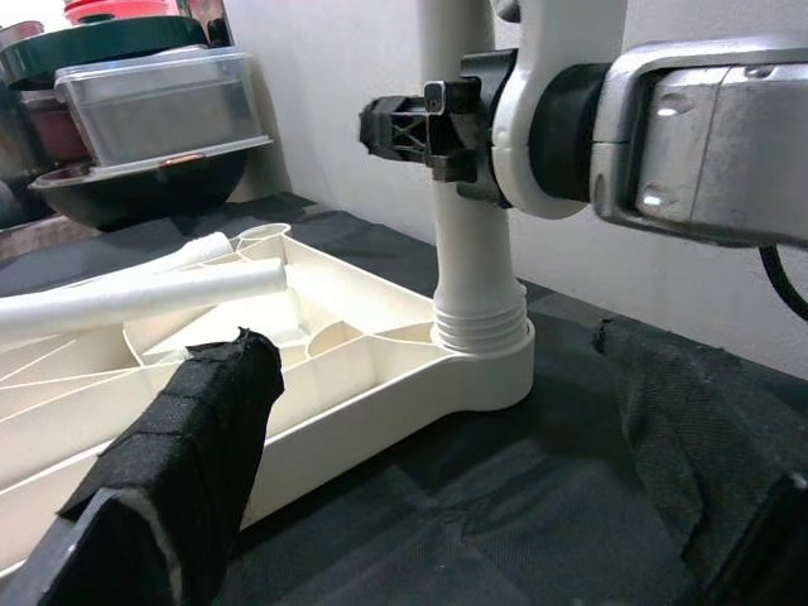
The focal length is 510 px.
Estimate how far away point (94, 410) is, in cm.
28.7
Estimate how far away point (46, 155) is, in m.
0.993
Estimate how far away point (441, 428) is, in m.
0.285
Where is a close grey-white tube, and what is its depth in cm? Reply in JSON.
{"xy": [82, 308], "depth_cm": 34.7}
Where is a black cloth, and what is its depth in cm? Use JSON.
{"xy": [514, 505], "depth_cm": 23.4}
